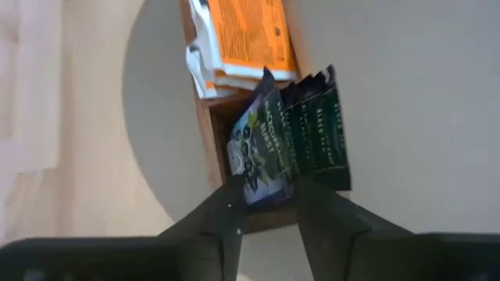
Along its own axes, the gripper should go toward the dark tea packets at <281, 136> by 0.006m right and 0.014m up.
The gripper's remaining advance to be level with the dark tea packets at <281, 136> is 0.021m.
